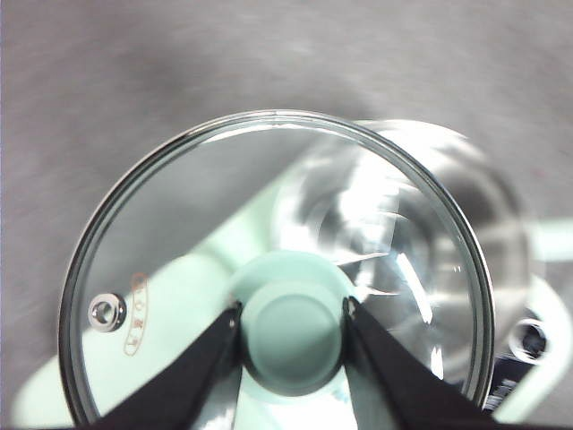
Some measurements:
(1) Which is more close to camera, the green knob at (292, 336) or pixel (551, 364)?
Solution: The green knob at (292, 336).
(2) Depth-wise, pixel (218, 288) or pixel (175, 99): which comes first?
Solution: Pixel (218, 288).
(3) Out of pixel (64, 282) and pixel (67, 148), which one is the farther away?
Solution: Pixel (67, 148).
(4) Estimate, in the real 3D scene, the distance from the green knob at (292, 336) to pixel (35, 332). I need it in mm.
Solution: 336 mm.
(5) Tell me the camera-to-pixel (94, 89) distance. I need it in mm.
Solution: 387 mm.
